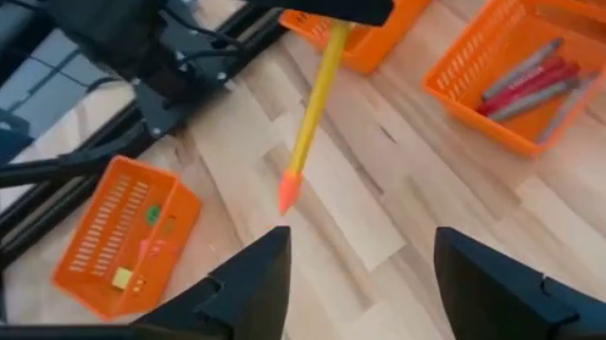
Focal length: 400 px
Operator: Is 'go left' good advice for getting the gripper to the red crayon located at (567, 70), judging by the camera view?
Robot: no
Operator: From the camera's view, which side of the long yellow pencil located at (339, 31) should I push, right or left, to slide it away from the red crayon located at (567, 70)?
Robot: right
